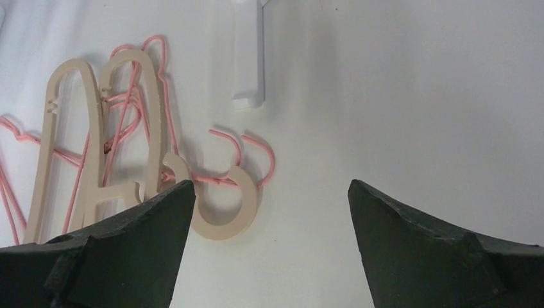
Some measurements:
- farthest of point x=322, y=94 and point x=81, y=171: point x=81, y=171
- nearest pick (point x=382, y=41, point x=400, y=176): point x=400, y=176
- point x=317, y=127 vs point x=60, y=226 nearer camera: point x=317, y=127
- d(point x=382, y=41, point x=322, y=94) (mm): 88
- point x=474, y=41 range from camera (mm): 274
